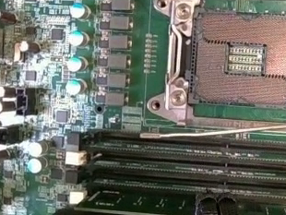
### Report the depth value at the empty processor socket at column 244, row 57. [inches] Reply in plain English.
The estimated depth of the empty processor socket at column 244, row 57 from the camera is 7.5in.

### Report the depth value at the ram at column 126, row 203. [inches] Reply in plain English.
The estimated depth of the ram at column 126, row 203 from the camera is 7.3in.

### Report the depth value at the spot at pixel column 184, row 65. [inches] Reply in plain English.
The estimated depth of the spot at pixel column 184, row 65 from the camera is 7.8in.

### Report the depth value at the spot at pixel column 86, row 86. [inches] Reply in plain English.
The estimated depth of the spot at pixel column 86, row 86 from the camera is 8.3in.

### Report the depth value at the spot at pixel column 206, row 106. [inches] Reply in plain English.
The estimated depth of the spot at pixel column 206, row 106 from the camera is 7.7in.

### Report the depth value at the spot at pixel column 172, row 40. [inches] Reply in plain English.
The estimated depth of the spot at pixel column 172, row 40 from the camera is 7.7in.

